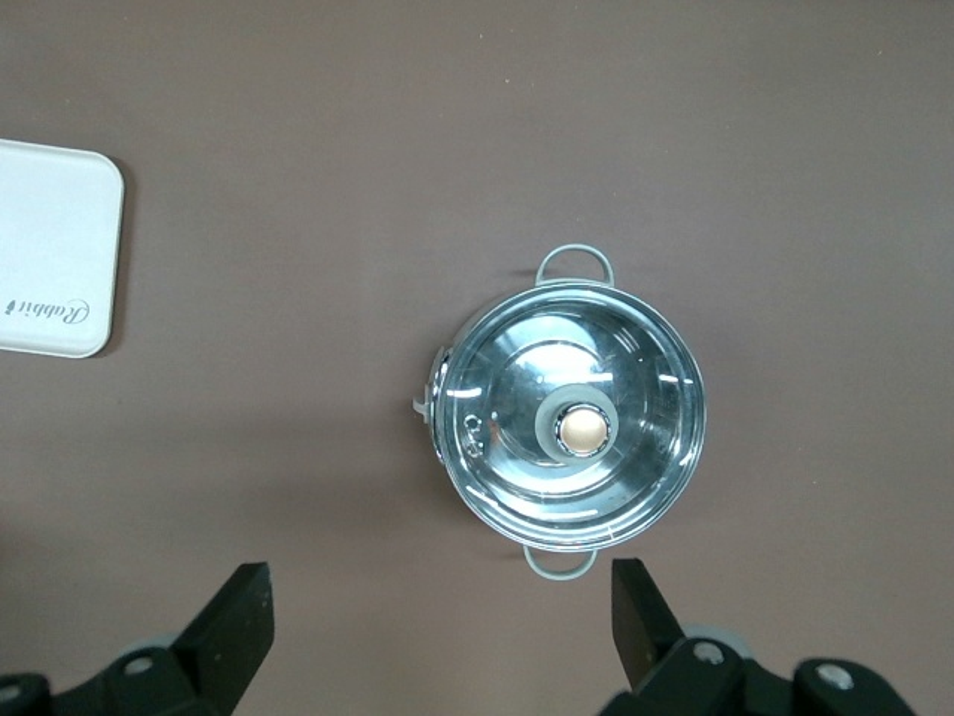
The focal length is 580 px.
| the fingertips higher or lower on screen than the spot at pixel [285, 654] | higher |
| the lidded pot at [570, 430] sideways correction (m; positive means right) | +0.086 |
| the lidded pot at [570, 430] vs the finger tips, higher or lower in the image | higher |
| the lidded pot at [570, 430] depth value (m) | 0.466 |
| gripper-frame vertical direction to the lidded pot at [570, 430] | down |
